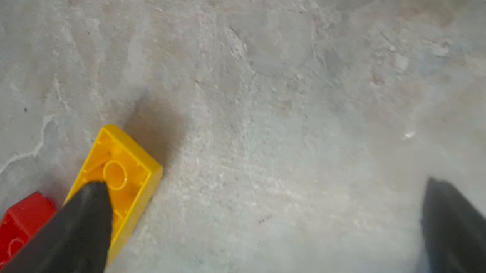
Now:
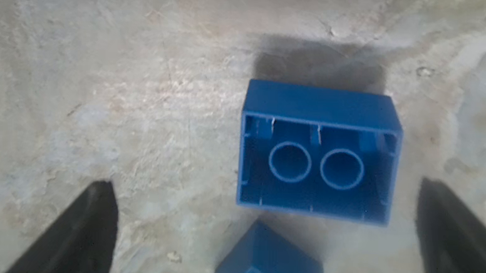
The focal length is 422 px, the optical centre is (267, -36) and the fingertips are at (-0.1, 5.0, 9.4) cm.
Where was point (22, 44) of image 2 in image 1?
[237, 154]
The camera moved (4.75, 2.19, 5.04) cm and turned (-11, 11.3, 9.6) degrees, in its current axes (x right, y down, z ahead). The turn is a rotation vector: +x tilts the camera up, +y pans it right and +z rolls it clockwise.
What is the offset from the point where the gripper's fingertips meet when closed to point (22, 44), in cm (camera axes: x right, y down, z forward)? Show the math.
Same point in image 1: (237, 154)
Lens distortion: small
Corrected for the turn = (237, 154) rotated by (11, -11.3, -9.6) degrees = (181, 76)
Parallax in x = 181 − 22 = 159 px
Pixels from centre = 181 − 267 = -86 px
Depth = (focal length × move right − pixels from centre × move ahead) / parallax = (422 × 4.75 − (-86) × 5.04) / 159 = (2004.5 − (-433.44)) / 159 = 2437.94 / 159 = 15.3 cm
Right of the camera ≈ -8.9 cm
Down from the camera ≈ 2.7 cm
From the fingertips = (right, down, depth) − fingertips = (-8.9, 2.7, 15.3) − (-0.1, 5.0, 9.4) = (-8.8, -2.3, 5.9) cm
Between the fingers? no
